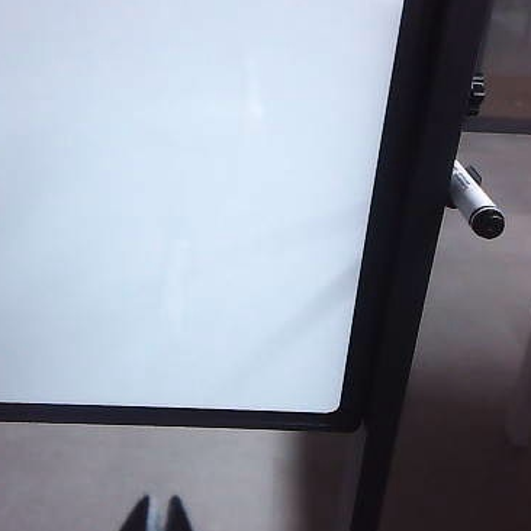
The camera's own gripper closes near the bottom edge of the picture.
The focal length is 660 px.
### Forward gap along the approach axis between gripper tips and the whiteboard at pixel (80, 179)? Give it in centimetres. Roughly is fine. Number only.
28

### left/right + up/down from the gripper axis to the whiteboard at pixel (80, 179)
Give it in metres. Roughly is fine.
left: 0.08, down: 0.08

